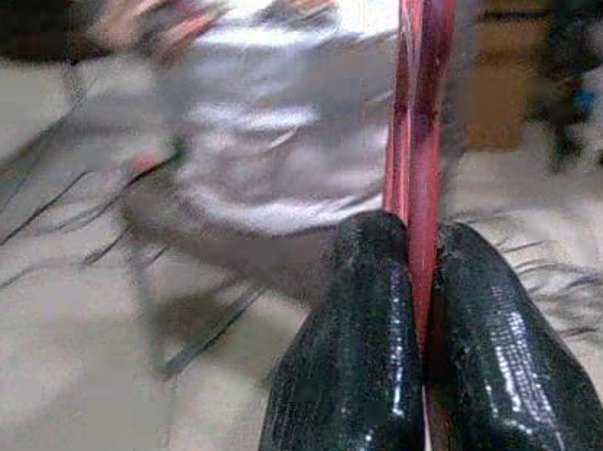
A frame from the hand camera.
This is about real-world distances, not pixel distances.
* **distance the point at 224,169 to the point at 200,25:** 179 mm
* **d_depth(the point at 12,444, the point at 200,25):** 376 mm
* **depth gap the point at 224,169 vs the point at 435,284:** 650 mm
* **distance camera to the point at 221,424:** 987 mm
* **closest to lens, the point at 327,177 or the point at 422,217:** the point at 422,217
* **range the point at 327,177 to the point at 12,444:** 685 mm
